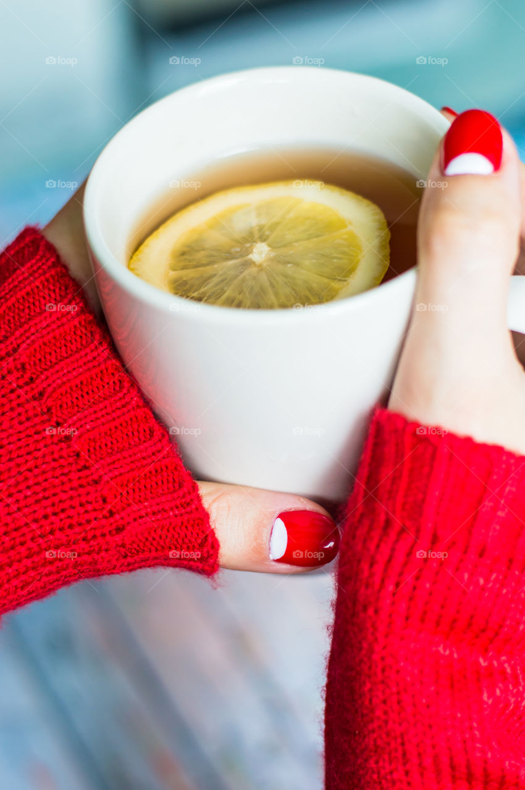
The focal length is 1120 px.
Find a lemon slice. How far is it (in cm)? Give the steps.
Location: (270, 247)
Edge pixels: (130, 261), (388, 237)
Size in the image = √((388 - 130)² + (261 - 237)²) = 259 px
Physical size ≈ 6.5 cm
Distance = focal length · physical size / size in the image = 1120 · 6.5 / 259 = 28.1 cm
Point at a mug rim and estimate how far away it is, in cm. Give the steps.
Location: (212, 309)
Edge pixels: (95, 271), (443, 119)
Size in the image = √((443 - 95)² + (271 - 119)²) = 380 px
Physical size ≈ 8.0 cm
Distance = focal length · physical size / size in the image = 1120 · 8.0 / 380 = 23.6 cm
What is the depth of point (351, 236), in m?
0.279
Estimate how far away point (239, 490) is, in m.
0.278
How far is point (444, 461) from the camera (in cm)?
25.1
